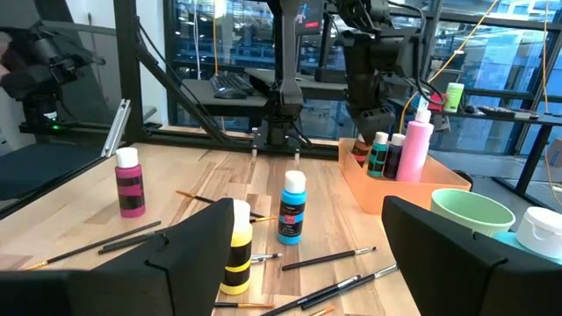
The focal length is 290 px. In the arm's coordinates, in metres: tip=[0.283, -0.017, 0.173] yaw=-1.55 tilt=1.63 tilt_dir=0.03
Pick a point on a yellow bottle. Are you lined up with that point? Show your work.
Yellow bottle: at (234, 283)
Spot straight below the gripper: below the picture
Gap right in the picture ~ -0.050 m
Gap up in the picture ~ 0.145 m
Picture right, in the arm's axes = (cos(yaw), sin(yaw)) = (cos(-1.55), sin(-1.55)) = (0.021, -1.000)
Picture up, in the arm's axes = (-sin(yaw), cos(yaw)) = (1.000, 0.021)
Move = gap right * picture right + gap up * picture up = -0.050 * (0.021, -1.000) + 0.145 * (1.000, 0.021) = (0.144, 0.053) m
New position = tip + move = (0.283, -0.017) + (0.144, 0.053) = (0.427, 0.036) m
Length of the move = sqrt(0.144**2 + 0.053**2) = 0.153 m
Lined up (within 0.02 m)? 0.153 >= 0.02, so no
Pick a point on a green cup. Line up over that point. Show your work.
Green cup: at (461, 205)
Spot straight below the gripper: below the picture
Gap right in the picture ~ 0.216 m
Gap up in the picture ~ 0.220 m
Picture right, in the arm's axes = (cos(yaw), sin(yaw)) = (cos(-1.55), sin(-1.55)) = (0.021, -1.000)
Picture up, in the arm's axes = (-sin(yaw), cos(yaw)) = (1.000, 0.021)
Move = gap right * picture right + gap up * picture up = 0.216 * (0.021, -1.000) + 0.220 * (1.000, 0.021) = (0.225, -0.211) m
New position = tip + move = (0.283, -0.017) + (0.225, -0.211) = (0.508, -0.228) m
Length of the move = sqrt(0.225**2 + (-0.211)**2) = 0.308 m
Lined up already (within 0.02 m)? 0.308 >= 0.02, so no
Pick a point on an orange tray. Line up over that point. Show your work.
Orange tray: at (370, 188)
Spot straight below the gripper: below the picture
Gap right in the picture ~ 0.140 m
Gap up in the picture ~ 0.340 m
Picture right, in the arm's axes = (cos(yaw), sin(yaw)) = (cos(-1.55), sin(-1.55)) = (0.021, -1.000)
Picture up, in the arm's axes = (-sin(yaw), cos(yaw)) = (1.000, 0.021)
Move = gap right * picture right + gap up * picture up = 0.140 * (0.021, -1.000) + 0.340 * (1.000, 0.021) = (0.343, -0.133) m
New position = tip + move = (0.283, -0.017) + (0.343, -0.133) = (0.626, -0.150) m
Length of the move = sqrt(0.343**2 + (-0.133)**2) = 0.368 m
Lined up already (within 0.02 m)? 0.368 >= 0.02, so no
